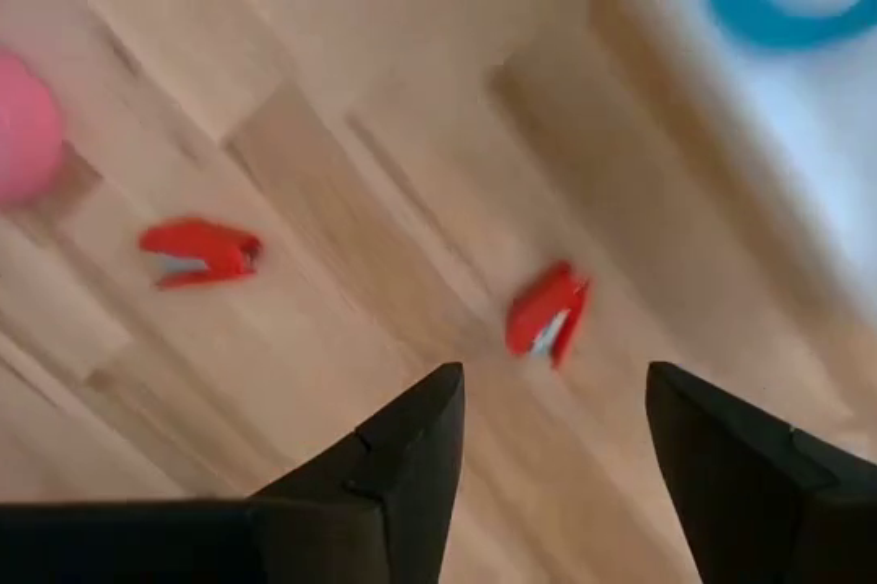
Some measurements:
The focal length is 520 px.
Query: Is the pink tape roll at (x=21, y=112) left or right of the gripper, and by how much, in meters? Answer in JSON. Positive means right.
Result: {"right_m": -0.179}
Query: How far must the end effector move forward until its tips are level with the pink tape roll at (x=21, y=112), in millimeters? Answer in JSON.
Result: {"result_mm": 92}
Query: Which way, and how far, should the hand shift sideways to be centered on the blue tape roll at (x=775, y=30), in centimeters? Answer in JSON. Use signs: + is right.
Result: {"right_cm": 8.0}
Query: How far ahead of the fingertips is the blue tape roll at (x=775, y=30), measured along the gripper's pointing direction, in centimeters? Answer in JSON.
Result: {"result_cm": 10.2}
